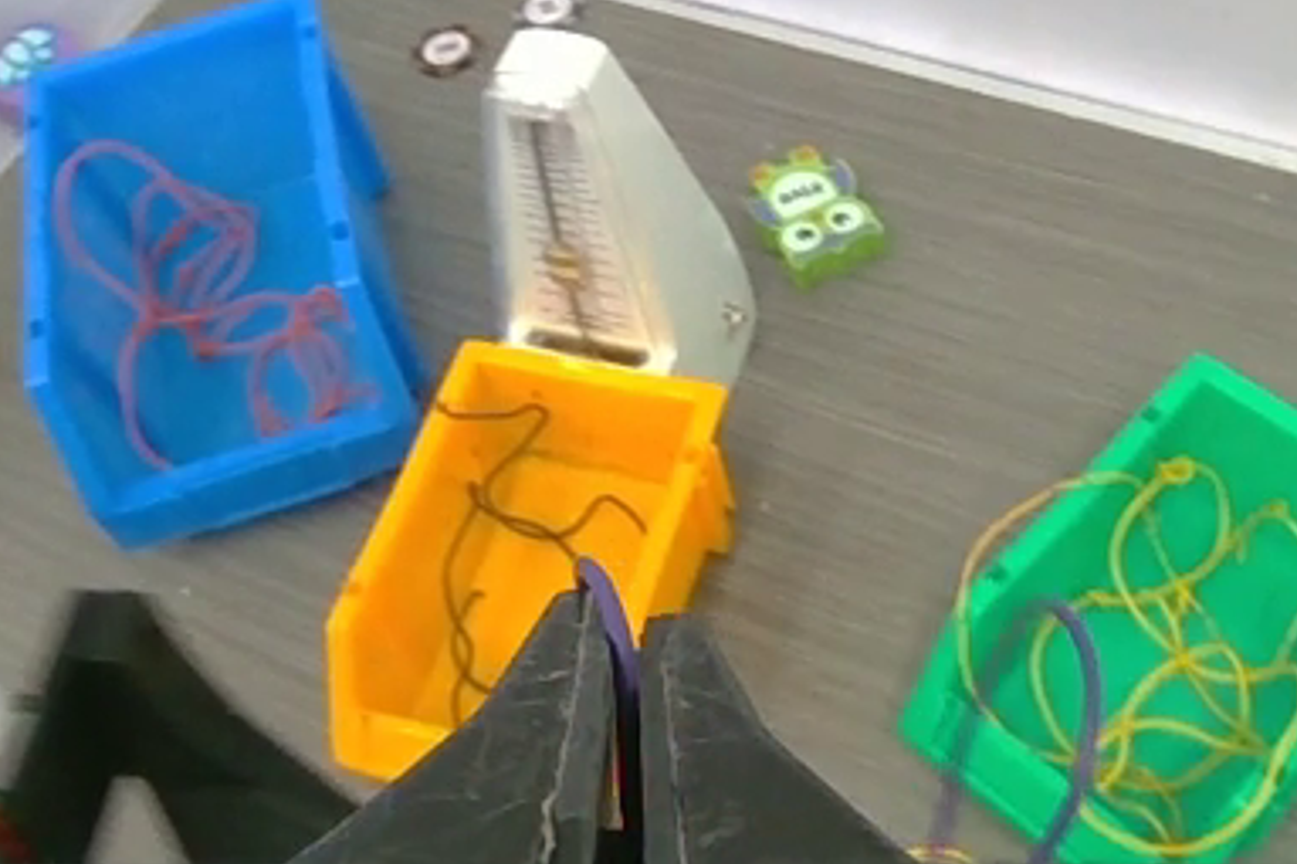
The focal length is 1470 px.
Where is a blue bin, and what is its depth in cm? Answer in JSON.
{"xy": [194, 127], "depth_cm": 75.7}
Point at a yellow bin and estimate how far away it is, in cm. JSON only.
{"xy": [560, 472], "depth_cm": 67.5}
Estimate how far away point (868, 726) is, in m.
0.591
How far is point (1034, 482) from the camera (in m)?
0.635
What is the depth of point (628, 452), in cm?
64.7
